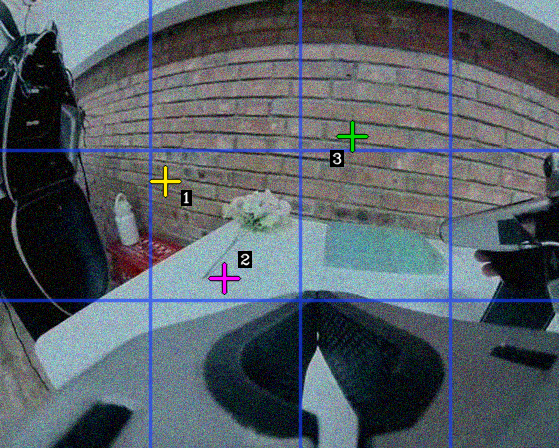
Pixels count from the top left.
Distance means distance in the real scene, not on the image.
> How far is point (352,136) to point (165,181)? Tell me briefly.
The distance from point (352,136) to point (165,181) is 743 millimetres.
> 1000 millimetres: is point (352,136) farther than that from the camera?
No.
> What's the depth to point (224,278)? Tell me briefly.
The depth of point (224,278) is 334 millimetres.
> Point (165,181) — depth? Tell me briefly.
Point (165,181) appears at a camera distance of 777 millimetres.
